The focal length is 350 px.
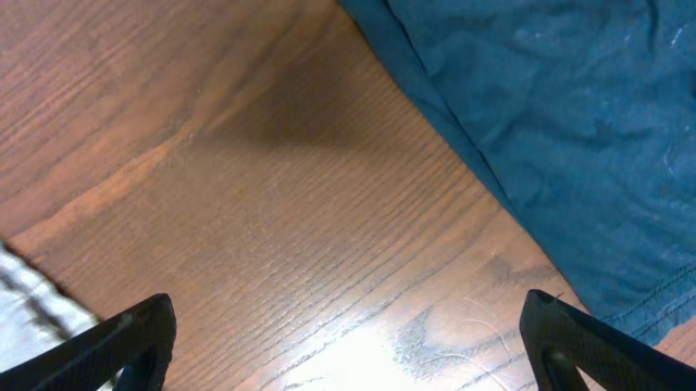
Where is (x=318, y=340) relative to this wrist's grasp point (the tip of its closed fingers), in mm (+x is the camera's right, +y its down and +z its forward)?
(-17, 61, 134)

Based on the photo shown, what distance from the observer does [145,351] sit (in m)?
0.083

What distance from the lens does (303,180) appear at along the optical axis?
0.765ft

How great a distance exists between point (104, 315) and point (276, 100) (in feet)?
0.604

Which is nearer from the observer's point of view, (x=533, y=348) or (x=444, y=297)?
(x=533, y=348)

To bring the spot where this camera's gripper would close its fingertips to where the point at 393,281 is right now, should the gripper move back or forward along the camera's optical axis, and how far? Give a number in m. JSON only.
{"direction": "forward", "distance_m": 0.135}

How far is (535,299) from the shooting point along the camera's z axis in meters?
0.089

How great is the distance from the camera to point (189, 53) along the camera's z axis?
0.238 metres

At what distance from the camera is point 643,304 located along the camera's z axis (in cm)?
22.3

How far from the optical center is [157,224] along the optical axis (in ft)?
0.770

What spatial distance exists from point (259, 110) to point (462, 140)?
0.136 m

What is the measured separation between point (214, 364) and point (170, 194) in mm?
116

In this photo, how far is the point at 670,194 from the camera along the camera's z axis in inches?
8.84

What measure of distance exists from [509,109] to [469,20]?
6.4 cm

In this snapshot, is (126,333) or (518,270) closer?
(126,333)

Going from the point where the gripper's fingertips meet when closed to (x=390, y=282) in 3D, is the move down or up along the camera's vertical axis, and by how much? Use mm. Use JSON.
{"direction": "down", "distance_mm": 23}

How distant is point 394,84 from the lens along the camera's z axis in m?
0.234

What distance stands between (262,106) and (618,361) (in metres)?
0.220

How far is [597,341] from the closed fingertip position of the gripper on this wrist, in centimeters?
5.6

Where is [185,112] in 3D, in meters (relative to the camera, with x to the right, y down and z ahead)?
(-0.107, -0.055, 0.237)

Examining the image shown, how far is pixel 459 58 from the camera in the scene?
230 millimetres

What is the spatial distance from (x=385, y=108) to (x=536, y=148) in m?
0.101

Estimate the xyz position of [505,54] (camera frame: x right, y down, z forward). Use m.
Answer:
(0.105, -0.091, 0.230)

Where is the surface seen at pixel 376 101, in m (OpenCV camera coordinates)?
(0.021, -0.061, 0.234)
